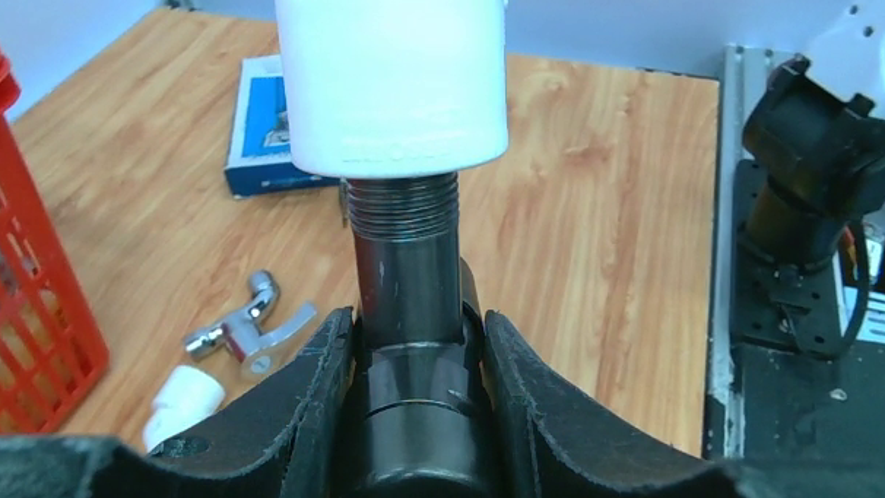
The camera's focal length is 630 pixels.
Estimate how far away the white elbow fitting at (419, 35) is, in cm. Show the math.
Physical size ≈ 3.4 cm
Edge pixels: (280, 37), (505, 34)
Apparent size = √((505 − 280)² + (37 − 34)²) = 225 px
Depth = focal length × physical size ÷ apparent size = 630 × 3.4 ÷ 225 = 9.5 cm
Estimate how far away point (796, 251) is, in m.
0.459
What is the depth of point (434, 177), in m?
0.100
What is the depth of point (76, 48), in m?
0.753
